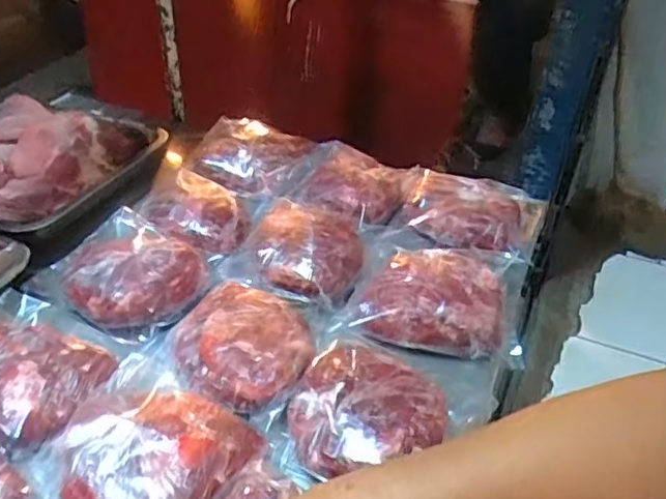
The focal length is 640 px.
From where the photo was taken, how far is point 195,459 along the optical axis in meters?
0.439

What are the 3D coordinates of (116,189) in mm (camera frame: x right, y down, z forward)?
(-266, -73, 771)

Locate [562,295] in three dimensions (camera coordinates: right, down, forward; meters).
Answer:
(0.578, 0.116, 1.644)

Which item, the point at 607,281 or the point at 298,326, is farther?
the point at 607,281

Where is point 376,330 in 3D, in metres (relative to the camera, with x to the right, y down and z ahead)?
(0.039, 0.073, 0.577)

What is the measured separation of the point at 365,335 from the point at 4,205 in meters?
0.438

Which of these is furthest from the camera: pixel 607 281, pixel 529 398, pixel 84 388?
pixel 607 281

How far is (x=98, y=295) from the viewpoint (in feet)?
1.887

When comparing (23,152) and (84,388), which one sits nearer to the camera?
(84,388)

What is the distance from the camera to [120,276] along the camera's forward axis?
0.580 metres

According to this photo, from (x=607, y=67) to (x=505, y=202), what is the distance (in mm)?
849

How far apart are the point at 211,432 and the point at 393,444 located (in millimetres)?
131

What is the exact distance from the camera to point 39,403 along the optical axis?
18.84 inches

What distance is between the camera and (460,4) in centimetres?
122.4

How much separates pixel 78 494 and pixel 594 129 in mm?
1495

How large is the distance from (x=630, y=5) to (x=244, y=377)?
112.7 cm

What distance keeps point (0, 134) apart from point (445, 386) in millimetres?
679

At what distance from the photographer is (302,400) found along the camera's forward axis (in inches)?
19.17

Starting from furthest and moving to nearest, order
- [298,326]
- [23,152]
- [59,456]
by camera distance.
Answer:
[23,152] > [298,326] > [59,456]

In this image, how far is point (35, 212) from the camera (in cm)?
69.3

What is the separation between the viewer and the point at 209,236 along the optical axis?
662mm

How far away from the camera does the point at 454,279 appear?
1.936ft

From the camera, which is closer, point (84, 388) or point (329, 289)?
point (84, 388)
